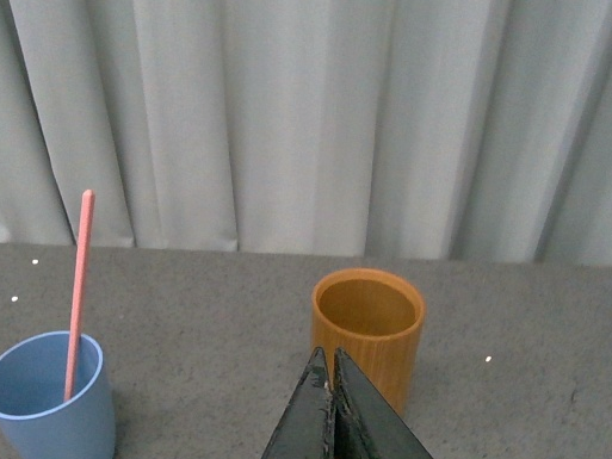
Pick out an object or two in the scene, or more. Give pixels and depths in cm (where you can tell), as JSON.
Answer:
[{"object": "blue cup", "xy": [54, 409]}, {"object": "salmon-pink chopstick", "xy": [78, 296], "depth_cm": 28.3}]

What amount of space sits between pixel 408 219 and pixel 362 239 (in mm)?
66

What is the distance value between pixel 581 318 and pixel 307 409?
1.830 ft

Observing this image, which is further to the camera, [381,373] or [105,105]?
[105,105]

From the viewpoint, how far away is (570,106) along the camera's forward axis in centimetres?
53.7

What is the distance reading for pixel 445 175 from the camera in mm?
582

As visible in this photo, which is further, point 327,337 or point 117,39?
point 117,39

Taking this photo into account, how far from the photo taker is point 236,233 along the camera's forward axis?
0.64m

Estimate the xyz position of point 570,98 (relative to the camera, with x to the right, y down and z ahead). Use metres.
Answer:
(0.285, -0.141, 0.535)

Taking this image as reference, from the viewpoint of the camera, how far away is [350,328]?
0.40 m

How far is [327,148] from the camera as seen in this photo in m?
0.55

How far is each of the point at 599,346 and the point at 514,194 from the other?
0.674 ft

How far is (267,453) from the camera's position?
0.222 feet

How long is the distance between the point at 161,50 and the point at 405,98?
0.908ft

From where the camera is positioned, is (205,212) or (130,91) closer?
(130,91)

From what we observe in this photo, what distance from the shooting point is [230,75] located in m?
0.54

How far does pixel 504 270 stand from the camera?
617mm

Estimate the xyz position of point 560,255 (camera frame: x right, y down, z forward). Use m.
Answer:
(0.353, 0.037, 0.678)
